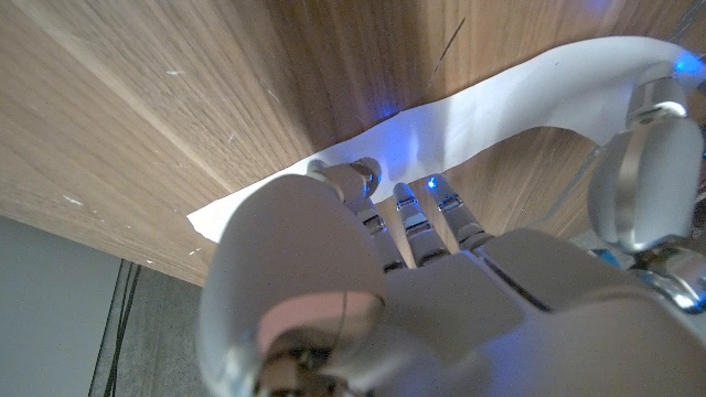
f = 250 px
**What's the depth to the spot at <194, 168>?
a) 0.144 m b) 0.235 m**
a

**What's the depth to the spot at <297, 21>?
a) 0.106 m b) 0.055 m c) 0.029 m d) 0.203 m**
a

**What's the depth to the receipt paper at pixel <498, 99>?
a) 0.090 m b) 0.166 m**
b

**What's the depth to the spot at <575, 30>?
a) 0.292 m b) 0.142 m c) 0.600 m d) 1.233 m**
b

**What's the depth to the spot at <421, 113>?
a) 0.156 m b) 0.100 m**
a

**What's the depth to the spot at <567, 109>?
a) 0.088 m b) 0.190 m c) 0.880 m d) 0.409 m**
b

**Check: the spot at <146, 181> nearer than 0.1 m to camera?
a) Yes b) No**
b

